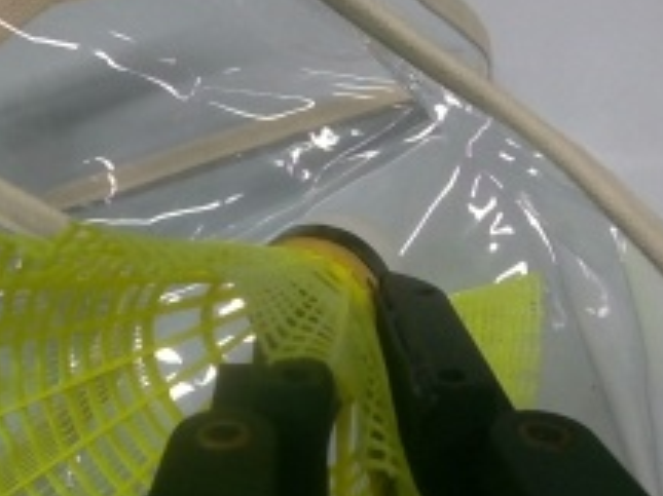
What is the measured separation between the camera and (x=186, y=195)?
0.28 m

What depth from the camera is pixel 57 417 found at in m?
0.16

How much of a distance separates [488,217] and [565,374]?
7.3 centimetres

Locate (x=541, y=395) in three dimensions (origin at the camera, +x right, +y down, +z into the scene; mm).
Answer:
(86, 62, 280)

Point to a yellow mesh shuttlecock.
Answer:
(90, 383)

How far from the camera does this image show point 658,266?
0.30 meters

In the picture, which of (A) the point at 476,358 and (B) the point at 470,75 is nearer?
(A) the point at 476,358

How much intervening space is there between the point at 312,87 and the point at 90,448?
19.0cm

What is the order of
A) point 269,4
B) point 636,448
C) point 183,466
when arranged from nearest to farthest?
point 183,466
point 636,448
point 269,4

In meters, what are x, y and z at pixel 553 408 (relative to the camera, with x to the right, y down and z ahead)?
(0.091, 0.066, 0.279)

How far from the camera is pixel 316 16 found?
306 mm

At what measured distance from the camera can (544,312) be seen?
28.9 centimetres

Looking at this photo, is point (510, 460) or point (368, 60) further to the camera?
point (368, 60)

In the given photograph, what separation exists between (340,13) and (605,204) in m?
0.14

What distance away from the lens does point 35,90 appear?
11.17 inches

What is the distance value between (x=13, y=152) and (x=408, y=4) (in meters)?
0.19

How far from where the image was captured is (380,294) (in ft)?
0.38

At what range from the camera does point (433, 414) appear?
7.7 centimetres
